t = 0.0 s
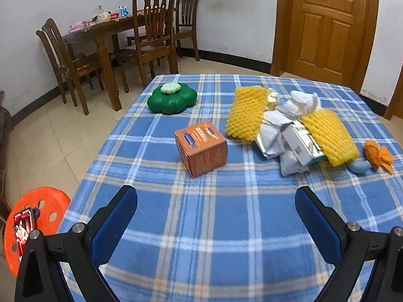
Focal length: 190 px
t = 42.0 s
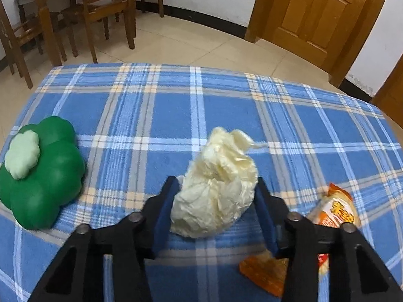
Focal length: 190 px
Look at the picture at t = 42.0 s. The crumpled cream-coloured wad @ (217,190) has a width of 4.1cm.
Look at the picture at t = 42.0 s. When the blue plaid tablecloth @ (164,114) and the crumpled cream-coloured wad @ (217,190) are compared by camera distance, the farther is the blue plaid tablecloth.
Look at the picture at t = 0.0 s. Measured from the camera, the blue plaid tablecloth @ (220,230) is 17.2cm away.
